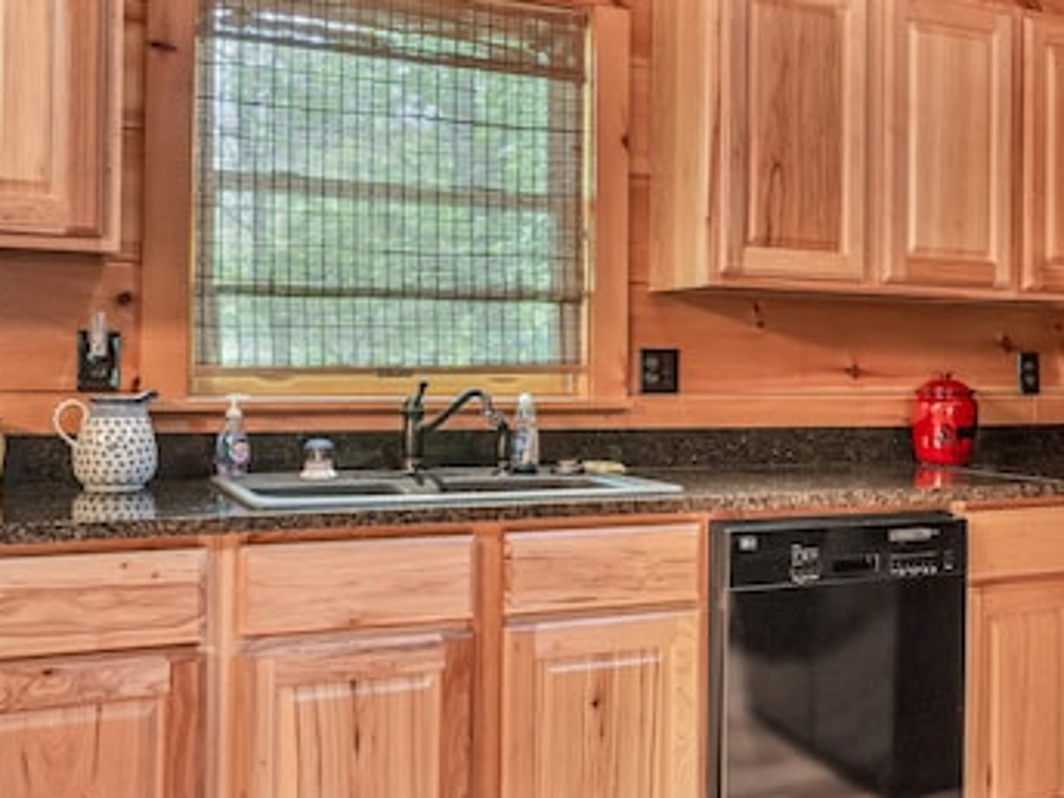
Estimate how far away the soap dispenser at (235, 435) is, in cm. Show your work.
Endpoints: (232, 394), (232, 476)
Real size ≈ 16.8 cm
Apparent size = 476 − 394 = 82 px
Focal length ≈ 1210 px
Distance = focal length × real size ÷ apparent size = 1210 × 16.8 ÷ 82 = 247.9 cm
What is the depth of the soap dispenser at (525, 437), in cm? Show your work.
Endpoints: (525, 392), (525, 471)
Real size ≈ 17.9 cm
Apparent size = 471 − 392 = 79 px
Distance = focal length × real size ÷ apparent size = 1210 × 17.9 ÷ 79 = 274.2 cm
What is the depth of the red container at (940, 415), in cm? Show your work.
Endpoints: (944, 374), (944, 468)
Real size ≈ 24.8 cm
Apparent size = 468 − 374 = 94 px
Distance = focal length × real size ÷ apparent size = 1210 × 24.8 ÷ 94 = 319.2 cm
